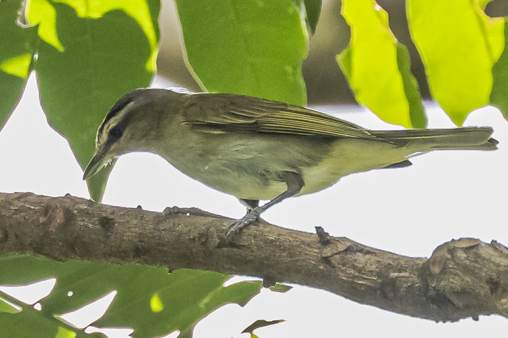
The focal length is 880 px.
Let me check the distance from point [489, 59] to the perched bird seen at [260, 144]. (in millimeters) Tell me briefly.
Answer: Straight-line distance, point [489, 59] to the perched bird seen at [260, 144]: 78mm.
Camera-to-perched bird seen at [260, 144] range (millimeters)? Answer in a sentence.
Answer: The z-distance from the camera to the perched bird seen at [260, 144] is 286mm.
Based on this photo, what's the distance between point [173, 136] and point [158, 298] (millimeters)? Tell me briefly.
Answer: The Euclidean distance from point [173, 136] to point [158, 298] measures 59mm.
What is the distance between the camera and point [471, 291] (millimeters)? Tell me briefly.
Answer: From the viewpoint of this photo, point [471, 291] is 200mm away.
Camera-to-point [173, 136] range (millimeters)? Tell me briefly.
Answer: The distance from the camera to point [173, 136] is 299mm.
Please tell me the depth of point [158, 298] as seen from the camera. (in millimeters) Tell me briefly.
Answer: The range from the camera to point [158, 298] is 270mm.
